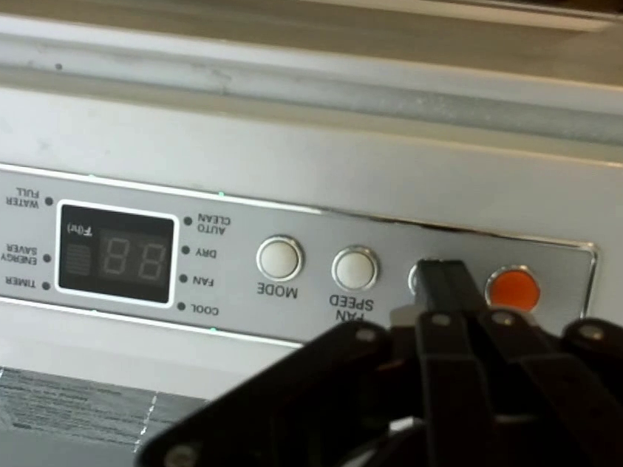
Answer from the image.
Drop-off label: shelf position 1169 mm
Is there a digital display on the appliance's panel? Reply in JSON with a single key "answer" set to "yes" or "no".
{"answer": "yes"}

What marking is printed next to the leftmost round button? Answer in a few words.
The word "MODE", upside down

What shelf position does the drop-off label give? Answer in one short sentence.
The label gives a shelf position of 1169 mm.

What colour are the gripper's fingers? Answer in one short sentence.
The gripper's fingers are black.

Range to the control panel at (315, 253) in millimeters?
Maybe 183 mm.

